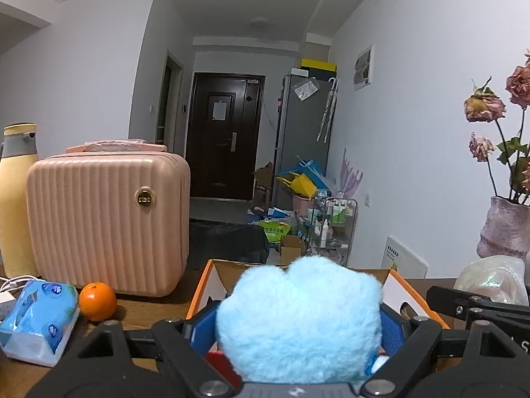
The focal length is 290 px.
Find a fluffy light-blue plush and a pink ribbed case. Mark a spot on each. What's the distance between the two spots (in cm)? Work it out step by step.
Fluffy light-blue plush: at (300, 320), depth ≈ 11.3 cm
Pink ribbed case: at (105, 225), depth ≈ 36.7 cm
Difference across the image ≈ 30.1 cm
Depth difference = 36.7 - 11.3 = 25.4 cm
Total distance = √(difference across the image² + depth difference²) = √(30.1² + 25.4²) = 39.4 cm
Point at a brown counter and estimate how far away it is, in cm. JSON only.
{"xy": [144, 309], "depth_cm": 40.4}
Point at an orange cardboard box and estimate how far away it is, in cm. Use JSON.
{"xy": [398, 286], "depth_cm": 47.3}
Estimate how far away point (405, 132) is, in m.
1.430
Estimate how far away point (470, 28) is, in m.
0.790
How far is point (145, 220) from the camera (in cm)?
37.9
